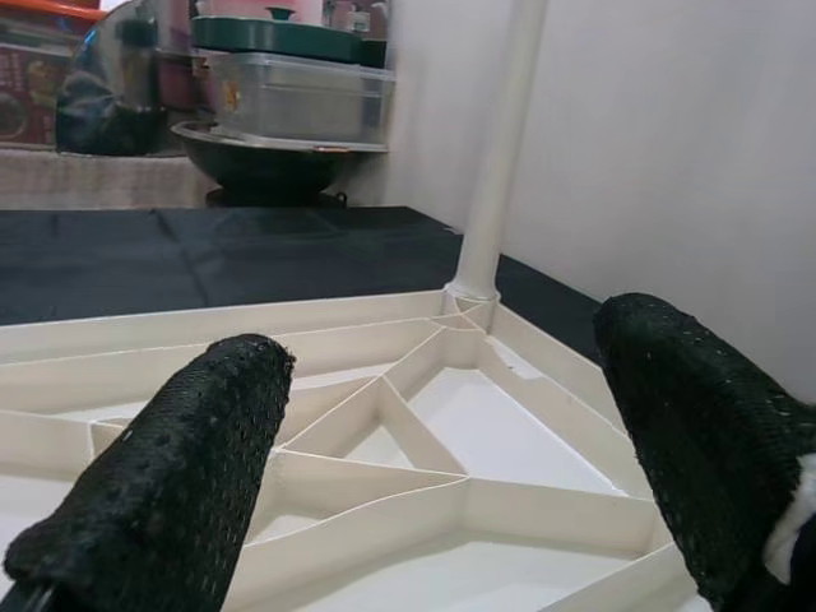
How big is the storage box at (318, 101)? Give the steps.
Physical span: about 34.5 cm
Opposite edges: (212, 87), (387, 111)
Span in the image = sqrt((387 - 212)^2 + (111 - 87)^2) = 177 px
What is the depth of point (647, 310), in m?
0.091
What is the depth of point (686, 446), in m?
0.075
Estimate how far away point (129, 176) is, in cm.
108.8
